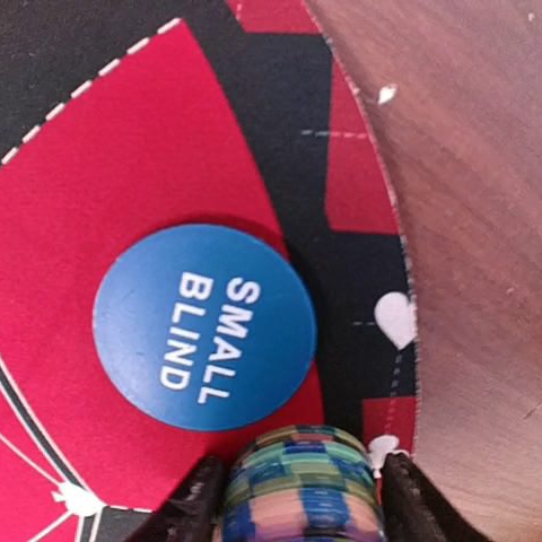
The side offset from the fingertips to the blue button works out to 0.021 metres to the left.
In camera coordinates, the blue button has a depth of 0.079 metres.
